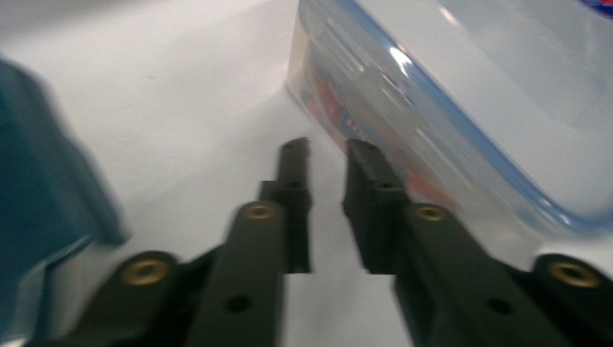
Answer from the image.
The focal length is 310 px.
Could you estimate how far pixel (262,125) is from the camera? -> 14.6 cm
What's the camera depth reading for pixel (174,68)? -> 14.9 cm
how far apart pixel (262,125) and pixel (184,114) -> 3.5 cm
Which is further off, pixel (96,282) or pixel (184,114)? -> pixel (184,114)
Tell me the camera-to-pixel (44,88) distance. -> 13.3 cm
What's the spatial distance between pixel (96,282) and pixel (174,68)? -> 9.8 cm
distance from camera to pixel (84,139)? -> 12.8 cm
